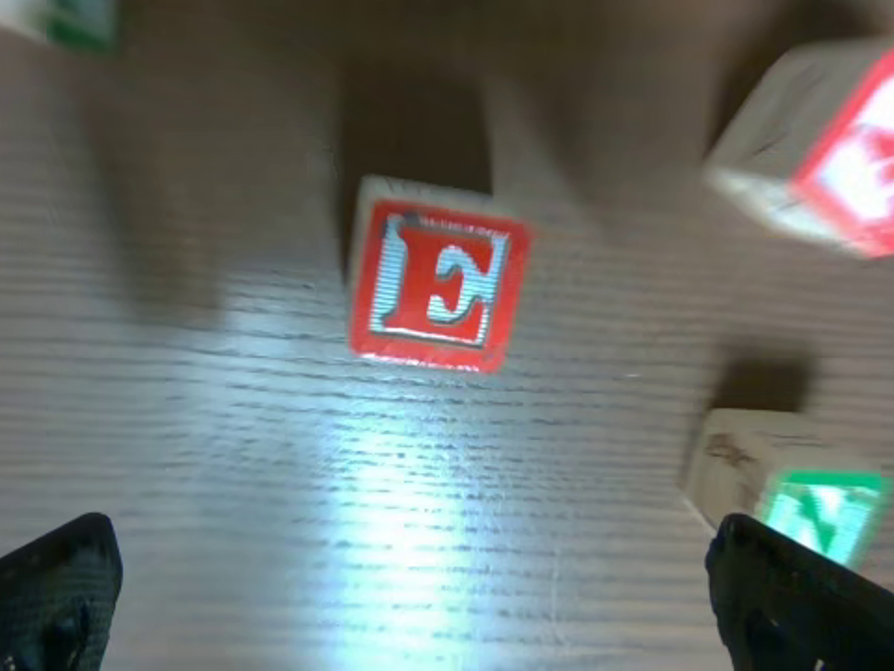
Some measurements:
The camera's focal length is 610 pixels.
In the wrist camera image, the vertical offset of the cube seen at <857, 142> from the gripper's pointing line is 54 millimeters up.
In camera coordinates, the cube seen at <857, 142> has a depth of 121 millimeters.
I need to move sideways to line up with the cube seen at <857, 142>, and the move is 92 millimeters right.
